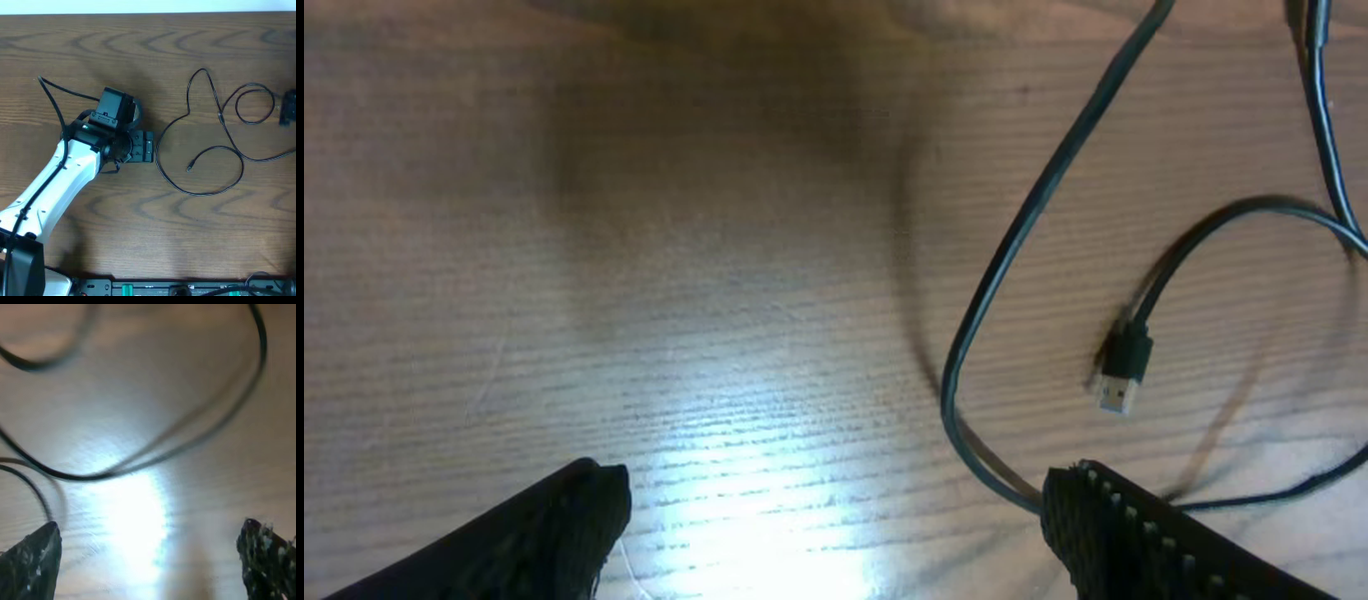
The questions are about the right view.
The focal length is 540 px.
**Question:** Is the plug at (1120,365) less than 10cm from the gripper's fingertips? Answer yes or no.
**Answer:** No

